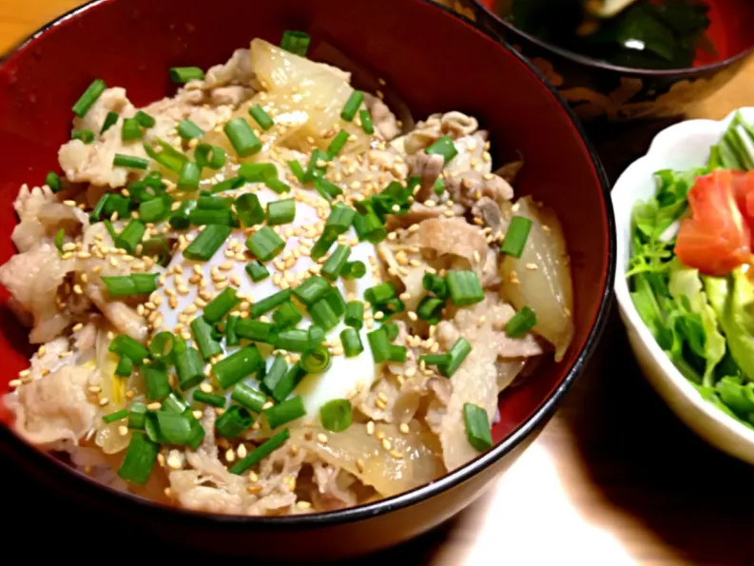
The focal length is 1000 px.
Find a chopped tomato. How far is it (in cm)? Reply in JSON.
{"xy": [713, 226], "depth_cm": 26.3}
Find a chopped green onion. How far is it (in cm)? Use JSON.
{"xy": [261, 453], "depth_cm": 21.2}
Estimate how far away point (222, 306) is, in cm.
22.2
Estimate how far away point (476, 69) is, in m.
0.259
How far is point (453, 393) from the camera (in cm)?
22.2
